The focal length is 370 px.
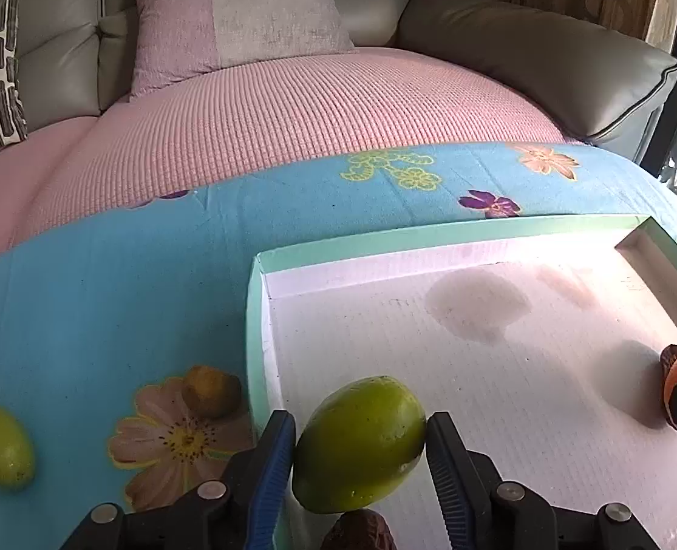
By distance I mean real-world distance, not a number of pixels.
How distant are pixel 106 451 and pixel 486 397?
0.18 metres

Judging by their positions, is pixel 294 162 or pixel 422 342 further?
pixel 294 162

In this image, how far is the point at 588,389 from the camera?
0.15m

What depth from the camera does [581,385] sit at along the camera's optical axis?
153mm

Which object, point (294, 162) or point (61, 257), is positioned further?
point (294, 162)

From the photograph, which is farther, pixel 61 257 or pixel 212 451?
pixel 61 257

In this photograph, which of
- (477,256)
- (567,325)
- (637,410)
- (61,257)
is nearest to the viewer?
(637,410)

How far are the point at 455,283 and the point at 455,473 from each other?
0.14 metres

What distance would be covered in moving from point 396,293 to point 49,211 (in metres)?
0.38

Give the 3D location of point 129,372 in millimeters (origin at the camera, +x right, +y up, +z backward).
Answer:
(-111, -48, -169)

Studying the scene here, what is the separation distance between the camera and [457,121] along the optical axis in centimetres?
39.2

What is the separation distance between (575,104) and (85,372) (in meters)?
0.63

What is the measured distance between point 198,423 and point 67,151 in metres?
0.65

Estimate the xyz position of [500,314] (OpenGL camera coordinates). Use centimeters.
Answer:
(8.7, -2.0, -18.6)

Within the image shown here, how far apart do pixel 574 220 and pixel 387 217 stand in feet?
0.42

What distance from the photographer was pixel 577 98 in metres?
0.42

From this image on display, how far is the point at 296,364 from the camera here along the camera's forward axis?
16.8 cm

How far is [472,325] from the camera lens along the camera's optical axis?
0.18 meters

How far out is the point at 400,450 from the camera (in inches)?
4.11

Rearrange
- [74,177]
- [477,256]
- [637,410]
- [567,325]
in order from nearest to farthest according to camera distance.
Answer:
1. [637,410]
2. [567,325]
3. [477,256]
4. [74,177]

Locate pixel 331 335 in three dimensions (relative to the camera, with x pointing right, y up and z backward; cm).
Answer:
(-0.4, -2.9, -18.0)

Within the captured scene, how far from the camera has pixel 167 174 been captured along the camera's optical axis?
0.33 meters

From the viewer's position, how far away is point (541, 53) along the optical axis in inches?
18.51
